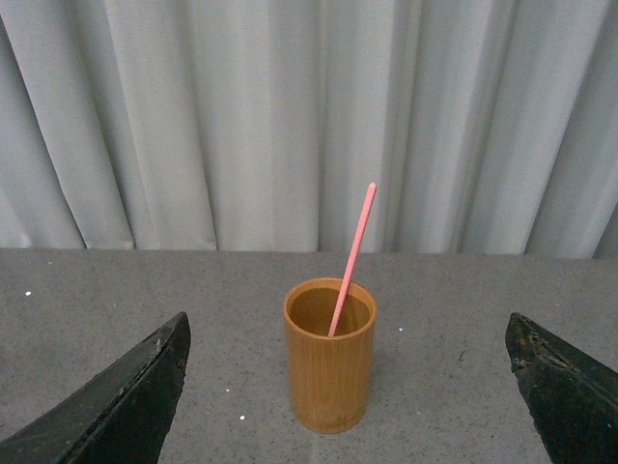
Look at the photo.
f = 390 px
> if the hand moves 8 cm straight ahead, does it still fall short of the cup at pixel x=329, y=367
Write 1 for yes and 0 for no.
1
